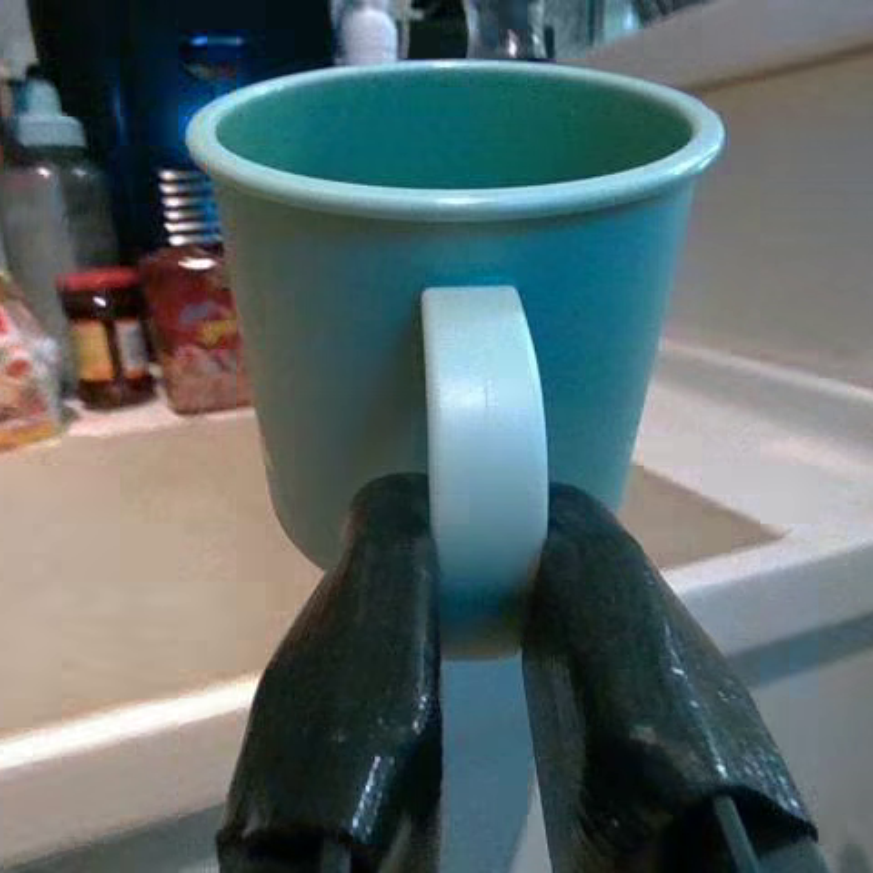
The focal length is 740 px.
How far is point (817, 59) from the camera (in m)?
0.364
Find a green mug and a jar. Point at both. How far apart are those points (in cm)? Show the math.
Green mug: pixel (453, 231), depth ~ 9.3 cm
Jar: pixel (102, 299), depth ~ 56.0 cm
Difference in the image plane ~ 25.5 cm
Depth difference = 56.0 - 9.3 = 46.7 cm
Straight-line distance = sqrt(difference in the image plane**2 + depth difference**2) = sqrt(25.5**2 + 46.7**2) = 53.2 cm
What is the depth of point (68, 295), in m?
0.560
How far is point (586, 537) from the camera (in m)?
0.079
